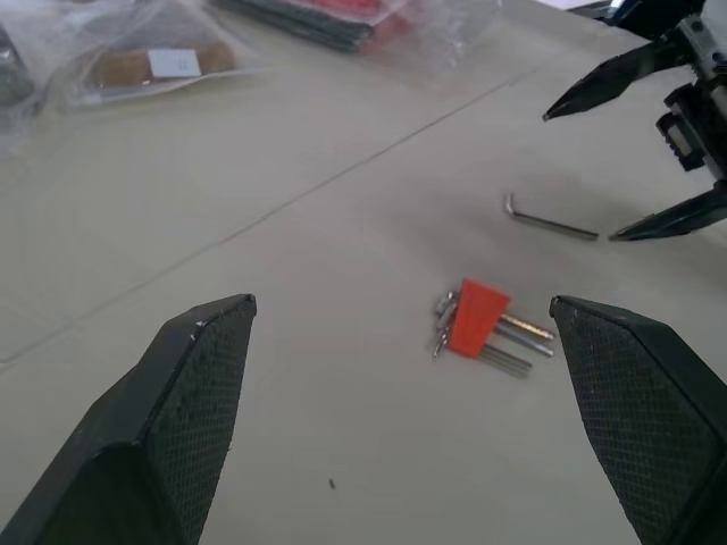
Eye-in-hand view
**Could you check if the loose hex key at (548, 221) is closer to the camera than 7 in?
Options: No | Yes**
No

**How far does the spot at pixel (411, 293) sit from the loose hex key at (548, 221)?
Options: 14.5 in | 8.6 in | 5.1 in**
5.1 in

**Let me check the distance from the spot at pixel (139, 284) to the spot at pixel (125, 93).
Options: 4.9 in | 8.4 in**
8.4 in

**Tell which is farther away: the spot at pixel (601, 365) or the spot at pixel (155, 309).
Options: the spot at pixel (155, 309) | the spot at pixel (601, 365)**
the spot at pixel (155, 309)

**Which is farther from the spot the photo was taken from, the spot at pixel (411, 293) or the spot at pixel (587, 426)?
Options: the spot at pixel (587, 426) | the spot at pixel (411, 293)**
the spot at pixel (411, 293)

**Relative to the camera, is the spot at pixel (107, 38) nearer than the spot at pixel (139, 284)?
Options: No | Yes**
No

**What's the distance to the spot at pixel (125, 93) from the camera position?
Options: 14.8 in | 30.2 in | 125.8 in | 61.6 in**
14.8 in

